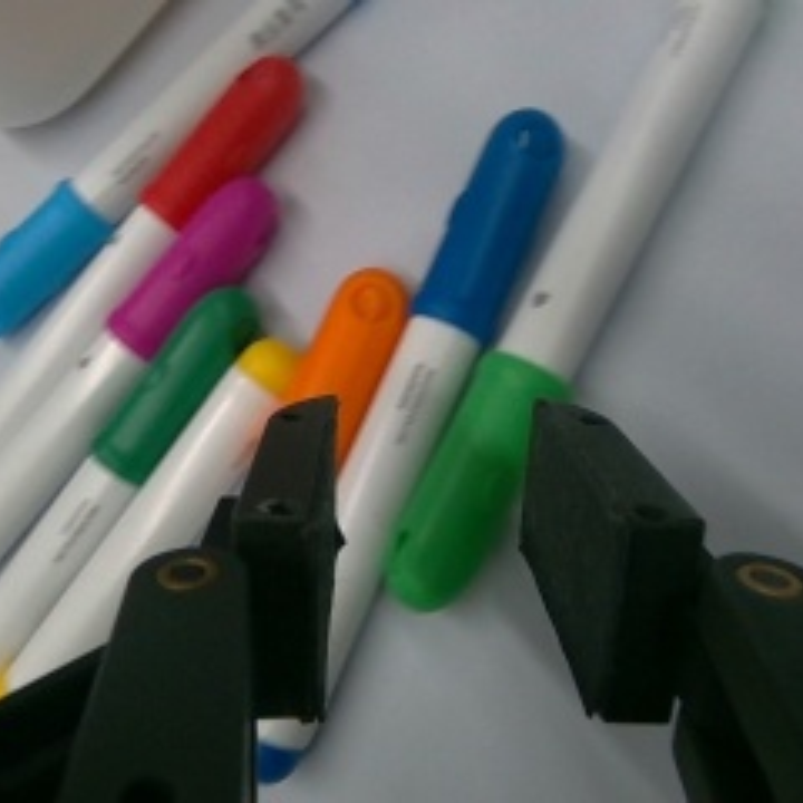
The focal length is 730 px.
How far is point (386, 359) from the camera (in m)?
0.14
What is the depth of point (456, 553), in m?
0.13
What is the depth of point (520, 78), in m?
0.16
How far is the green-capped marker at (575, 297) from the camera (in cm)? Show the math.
Actual size: about 1.5 cm
Edges: (534, 276), (605, 313)
Size in the image = sqrt((605 - 534)^2 + (313 - 276)^2) = 80 px
Depth = focal length * actual size / size in the image = 730 * 1.5 / 80 = 13.7 cm
